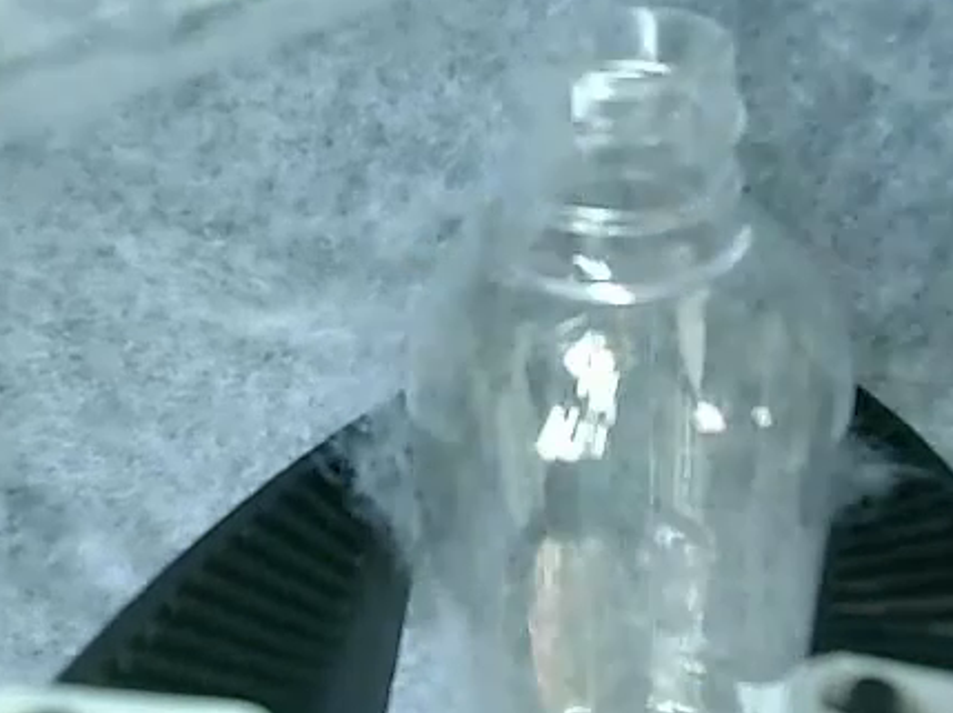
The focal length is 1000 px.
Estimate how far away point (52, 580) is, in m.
0.12
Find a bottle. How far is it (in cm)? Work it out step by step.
Pixel: (632, 369)
Edges: (407, 402), (849, 402)
Apparent size = 849 - 407 = 442 px
Physical size ≈ 4.8 cm
Depth = focal length · physical size / apparent size = 1000 · 4.8 / 442 = 10.9 cm
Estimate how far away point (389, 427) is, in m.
0.11
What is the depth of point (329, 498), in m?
0.11
